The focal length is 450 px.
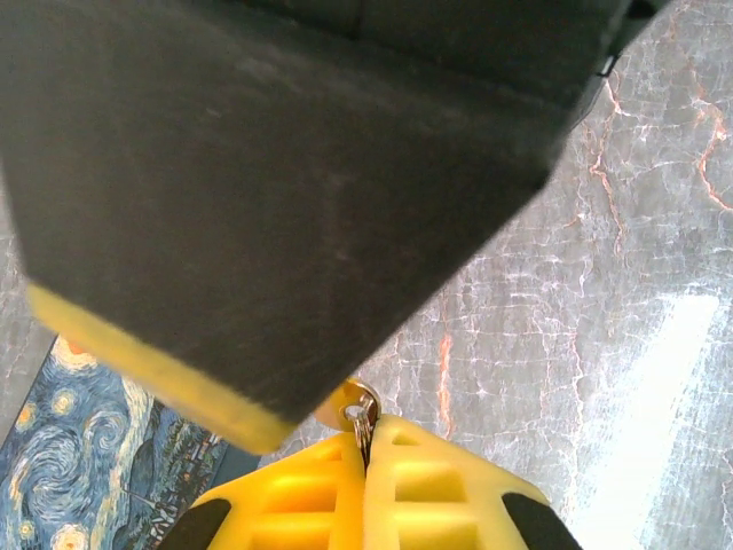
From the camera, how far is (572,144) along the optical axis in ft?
1.028

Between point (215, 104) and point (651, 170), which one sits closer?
point (215, 104)

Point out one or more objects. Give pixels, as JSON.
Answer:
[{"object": "key", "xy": [363, 416]}]

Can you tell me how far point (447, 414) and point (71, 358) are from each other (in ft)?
0.765

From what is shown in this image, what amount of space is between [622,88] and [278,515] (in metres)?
0.361

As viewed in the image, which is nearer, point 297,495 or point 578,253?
point 297,495

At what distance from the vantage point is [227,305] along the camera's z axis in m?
0.042

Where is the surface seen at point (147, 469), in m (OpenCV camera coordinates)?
(-0.116, 0.105, 0.243)

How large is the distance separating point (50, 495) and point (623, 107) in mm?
435

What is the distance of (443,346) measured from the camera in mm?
302

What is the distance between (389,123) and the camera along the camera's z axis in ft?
0.110

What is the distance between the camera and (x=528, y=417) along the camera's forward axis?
0.935 feet

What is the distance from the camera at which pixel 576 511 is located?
0.886 feet

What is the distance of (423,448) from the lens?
0.258 ft

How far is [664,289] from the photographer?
28.6 cm

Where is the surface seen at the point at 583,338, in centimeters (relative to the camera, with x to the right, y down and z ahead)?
(14.3, 4.0, 28.8)

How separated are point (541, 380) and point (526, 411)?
0.022 meters

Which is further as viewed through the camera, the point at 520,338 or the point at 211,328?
the point at 520,338
